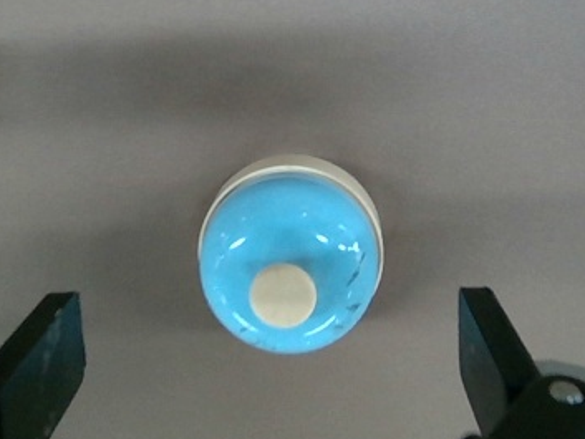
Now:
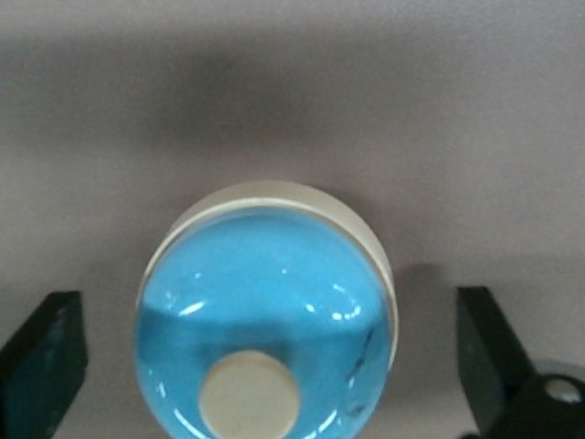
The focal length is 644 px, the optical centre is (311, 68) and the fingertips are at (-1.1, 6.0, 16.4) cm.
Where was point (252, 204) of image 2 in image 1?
[282, 170]
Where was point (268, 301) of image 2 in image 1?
[294, 232]
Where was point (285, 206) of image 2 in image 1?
[305, 171]
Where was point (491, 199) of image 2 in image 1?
[450, 168]
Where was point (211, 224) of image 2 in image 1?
[253, 183]
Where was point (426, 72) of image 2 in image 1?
[404, 76]
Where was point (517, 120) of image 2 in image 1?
[469, 111]
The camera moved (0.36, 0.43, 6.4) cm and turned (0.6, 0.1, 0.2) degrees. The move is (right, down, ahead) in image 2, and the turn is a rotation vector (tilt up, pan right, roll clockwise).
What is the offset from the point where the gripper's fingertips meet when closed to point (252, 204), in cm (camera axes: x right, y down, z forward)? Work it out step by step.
Match in image 1: (282, 170)
Lens distortion: small
With the camera's turn undone = (282, 170) rotated by (-0.6, -0.1, -0.2) degrees = (281, 177)
Shift in x = 281 − 252 = 29 px
Pixels from centre = 281 − 311 = -30 px
Depth = (focal length × move right − pixels from centre × move ahead) ÷ shift = (644 × 0.36 − (-30) × 6.4) ÷ 29 = (231.84 − (-192)) ÷ 29 = 423.84 ÷ 29 = 14.6 cm
Right of the camera = (x − centre x) × depth ÷ focal length = (252 − 311) × 14.6 ÷ 644 = -1.3 cm
Down from the camera = (y − centre y) × depth ÷ focal length = (204 − 68) × 14.6 ÷ 644 = 3.1 cm
From the fingertips = (right, down, depth) − fingertips = (-1.3, 3.1, 14.6) − (-1.1, 6.0, 16.4) = (-0.2, -2.9, -1.8) cm
Between the fingers? no
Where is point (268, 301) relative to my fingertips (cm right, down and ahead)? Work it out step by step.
Match in image 1: (294, 232)
Lens distortion: small
With the camera's turn undone = (294, 232) rotated by (-0.6, -0.1, -0.2) degrees = (293, 239)
Shift in y = 239 − 301 = -62 px
Pixels from centre = 239 − 68 = 171 px
Depth = (focal length × move down − pixels from centre × move ahead) ÷ shift = (644 × 0.43 − 171 × 6.4) ÷ (-62) = (276.92 − 1094.4) ÷ (-62) = -817.48 ÷ (-62) = 13.2 cm
Right of the camera = (x − centre x) × depth ÷ focal length = (268 − 311) × 13.2 ÷ 644 = -0.9 cm
Down from the camera = (y − centre y) × depth ÷ focal length = (301 − 68) × 13.2 ÷ 644 = 4.8 cm
From the fingertips = (right, down, depth) − fingertips = (-0.9, 4.8, 13.2) − (-1.1, 6.0, 16.4) = (0.2, -1.2, -3.2) cm
Between the fingers? maybe
